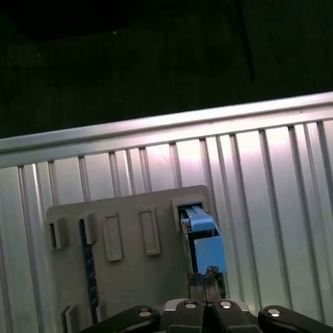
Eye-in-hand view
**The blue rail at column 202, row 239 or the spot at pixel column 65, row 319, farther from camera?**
spot at pixel column 65, row 319

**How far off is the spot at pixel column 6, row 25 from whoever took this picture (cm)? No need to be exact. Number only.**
122

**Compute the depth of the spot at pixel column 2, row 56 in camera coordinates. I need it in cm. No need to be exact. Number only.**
122

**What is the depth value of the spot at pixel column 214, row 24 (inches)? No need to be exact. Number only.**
47

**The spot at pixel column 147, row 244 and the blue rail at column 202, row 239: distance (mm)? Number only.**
155

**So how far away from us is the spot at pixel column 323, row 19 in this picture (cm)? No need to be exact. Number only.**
120

